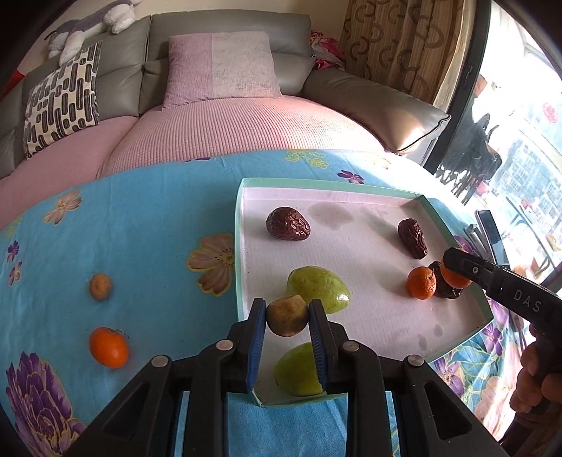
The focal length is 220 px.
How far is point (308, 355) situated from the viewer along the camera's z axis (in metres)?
0.126

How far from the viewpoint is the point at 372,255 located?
235 mm

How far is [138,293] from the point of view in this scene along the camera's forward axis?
0.165 m

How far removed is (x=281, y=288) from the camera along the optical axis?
19.3cm

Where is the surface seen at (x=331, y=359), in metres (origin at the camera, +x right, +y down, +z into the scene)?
(0.017, 0.041, 0.070)

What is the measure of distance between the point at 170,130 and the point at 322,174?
1.150 ft

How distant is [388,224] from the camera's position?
278 mm

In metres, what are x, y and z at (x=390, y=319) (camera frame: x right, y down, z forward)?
(0.104, 0.071, 0.186)

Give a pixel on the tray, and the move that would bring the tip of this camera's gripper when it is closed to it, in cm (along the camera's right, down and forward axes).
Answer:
(404, 325), offset (12.1, 4.3, 5.3)

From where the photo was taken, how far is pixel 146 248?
19.7 cm

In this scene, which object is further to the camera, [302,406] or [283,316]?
[302,406]

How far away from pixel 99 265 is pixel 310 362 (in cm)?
23.1

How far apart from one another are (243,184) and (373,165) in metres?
0.291

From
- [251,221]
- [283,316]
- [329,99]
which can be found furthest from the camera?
[329,99]

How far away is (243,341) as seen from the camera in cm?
7.8

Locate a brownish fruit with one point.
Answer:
(286,315)

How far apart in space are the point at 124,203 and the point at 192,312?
190 mm

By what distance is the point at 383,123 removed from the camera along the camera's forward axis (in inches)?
20.75

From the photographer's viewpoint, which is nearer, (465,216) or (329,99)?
(465,216)
